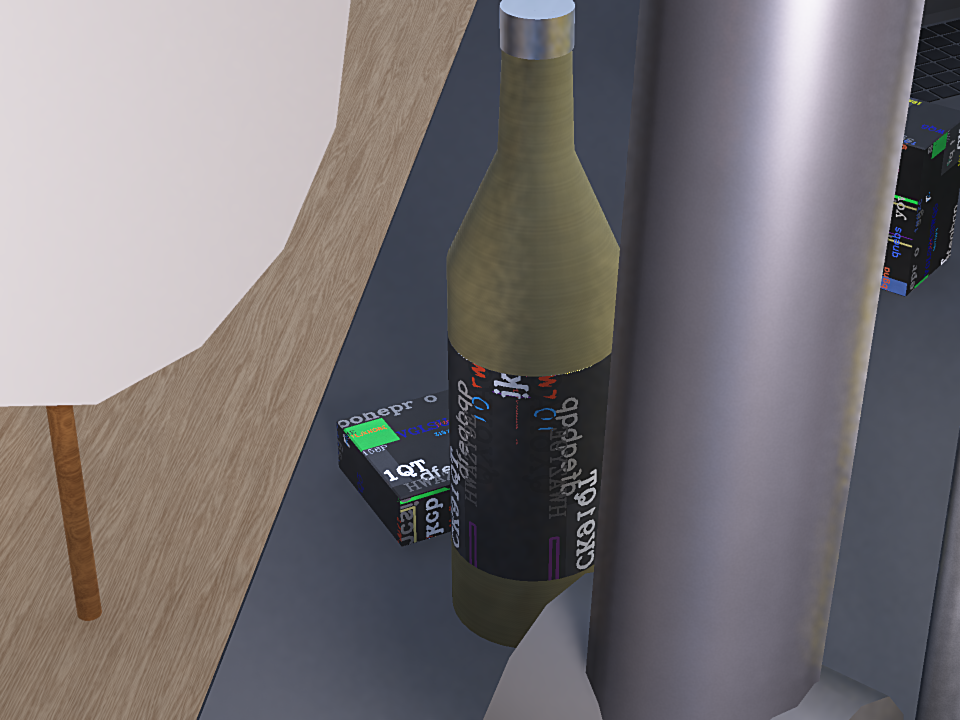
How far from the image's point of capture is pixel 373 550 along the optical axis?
0.95 m

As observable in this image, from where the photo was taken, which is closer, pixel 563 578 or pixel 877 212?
pixel 877 212

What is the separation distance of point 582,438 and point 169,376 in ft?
6.08

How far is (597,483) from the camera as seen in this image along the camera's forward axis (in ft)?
2.80

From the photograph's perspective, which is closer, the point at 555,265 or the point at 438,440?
the point at 555,265

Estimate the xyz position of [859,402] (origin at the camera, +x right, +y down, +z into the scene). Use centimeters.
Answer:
(11.2, 1.2, 56.1)

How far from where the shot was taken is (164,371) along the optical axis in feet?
8.65

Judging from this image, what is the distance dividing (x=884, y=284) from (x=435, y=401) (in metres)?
0.32

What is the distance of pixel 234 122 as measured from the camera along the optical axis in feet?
0.98

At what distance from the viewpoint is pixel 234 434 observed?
2.50m

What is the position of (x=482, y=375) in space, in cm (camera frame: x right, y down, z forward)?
(0.1, 0.7, 81.6)

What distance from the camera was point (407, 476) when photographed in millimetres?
952

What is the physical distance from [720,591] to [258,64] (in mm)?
310

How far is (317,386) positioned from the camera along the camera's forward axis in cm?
260.1

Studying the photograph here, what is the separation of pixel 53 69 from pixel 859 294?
0.31 m

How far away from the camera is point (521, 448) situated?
0.83m

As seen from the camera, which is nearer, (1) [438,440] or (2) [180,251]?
(2) [180,251]
